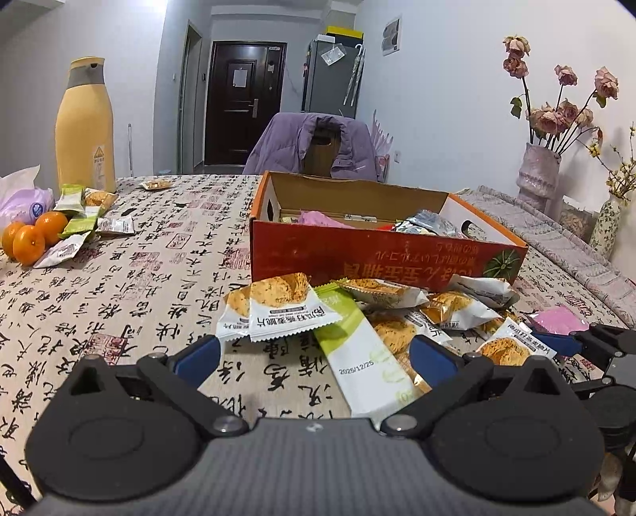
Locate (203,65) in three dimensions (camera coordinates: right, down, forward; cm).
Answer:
(-163.8, -291.8, 340.0)

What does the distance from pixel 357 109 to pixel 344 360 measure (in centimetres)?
314.6

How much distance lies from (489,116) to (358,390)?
132.9cm

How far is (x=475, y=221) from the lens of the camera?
411 millimetres

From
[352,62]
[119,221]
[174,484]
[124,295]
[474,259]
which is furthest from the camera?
[352,62]

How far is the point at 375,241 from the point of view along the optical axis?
0.891 ft

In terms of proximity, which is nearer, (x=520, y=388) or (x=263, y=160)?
(x=520, y=388)

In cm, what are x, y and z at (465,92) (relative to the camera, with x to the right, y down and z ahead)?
(73.4, -84.6, 114.6)

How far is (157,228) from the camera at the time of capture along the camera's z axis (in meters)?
0.385

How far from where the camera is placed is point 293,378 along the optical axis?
194mm

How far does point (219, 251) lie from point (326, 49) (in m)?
3.067

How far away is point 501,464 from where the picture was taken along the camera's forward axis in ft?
0.127

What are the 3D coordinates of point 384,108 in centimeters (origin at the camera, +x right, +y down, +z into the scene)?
(55.4, -126.8, 213.1)

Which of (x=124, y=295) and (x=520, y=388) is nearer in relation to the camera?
(x=520, y=388)

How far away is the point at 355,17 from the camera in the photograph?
2710mm

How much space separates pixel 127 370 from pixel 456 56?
5.737 feet

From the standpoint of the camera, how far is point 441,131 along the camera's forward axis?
4.601ft

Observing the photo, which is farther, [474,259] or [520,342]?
[474,259]

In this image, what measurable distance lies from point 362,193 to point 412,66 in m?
1.776

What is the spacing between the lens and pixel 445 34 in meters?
1.188

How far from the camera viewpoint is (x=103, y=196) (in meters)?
0.429

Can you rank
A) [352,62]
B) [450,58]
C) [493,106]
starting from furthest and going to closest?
[352,62] > [450,58] > [493,106]

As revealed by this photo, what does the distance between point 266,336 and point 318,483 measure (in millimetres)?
149
